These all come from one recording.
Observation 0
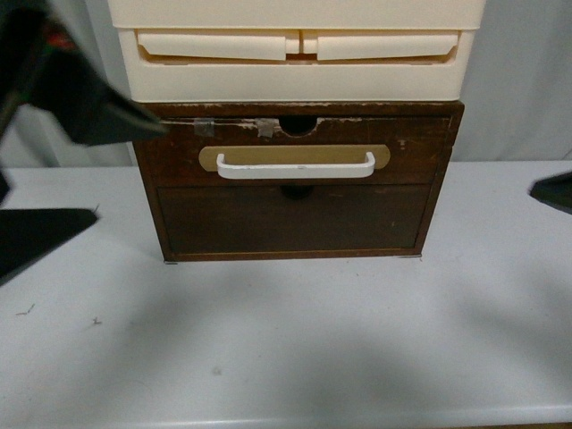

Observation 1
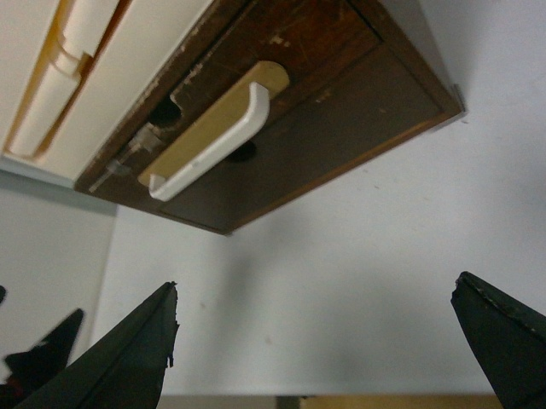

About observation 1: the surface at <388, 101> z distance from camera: 10.9 inches.
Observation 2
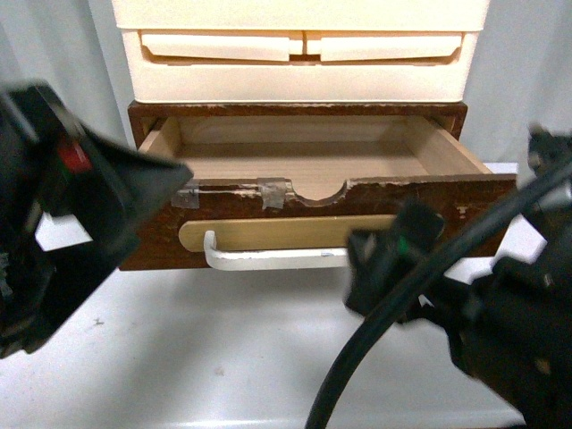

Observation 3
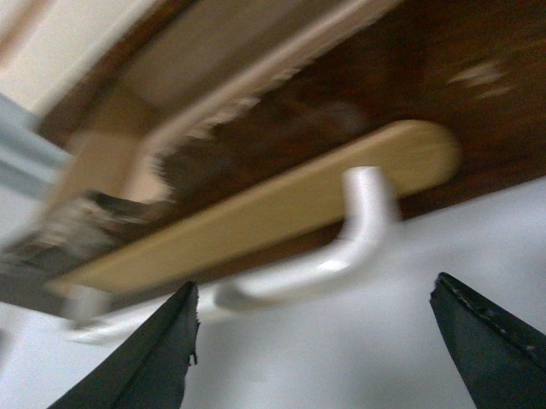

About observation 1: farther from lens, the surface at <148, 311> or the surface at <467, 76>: The surface at <467, 76>.
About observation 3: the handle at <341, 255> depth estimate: 4.3 inches.
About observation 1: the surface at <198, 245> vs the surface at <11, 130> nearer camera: The surface at <11, 130>.
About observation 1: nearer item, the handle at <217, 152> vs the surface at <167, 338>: The surface at <167, 338>.
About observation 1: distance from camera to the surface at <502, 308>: 3.2 inches.
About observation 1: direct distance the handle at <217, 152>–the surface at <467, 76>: 9.3 inches.
